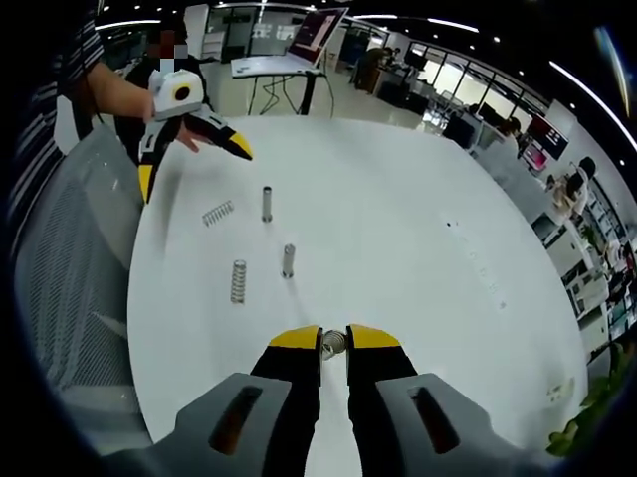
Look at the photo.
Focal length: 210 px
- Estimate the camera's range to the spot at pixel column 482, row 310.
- 28.3 cm
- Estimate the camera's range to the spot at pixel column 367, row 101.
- 367.3 cm
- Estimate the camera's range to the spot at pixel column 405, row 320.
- 25.1 cm
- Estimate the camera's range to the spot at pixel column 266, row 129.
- 48.7 cm
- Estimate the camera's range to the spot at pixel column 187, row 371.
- 15.3 cm
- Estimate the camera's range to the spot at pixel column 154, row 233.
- 24.1 cm
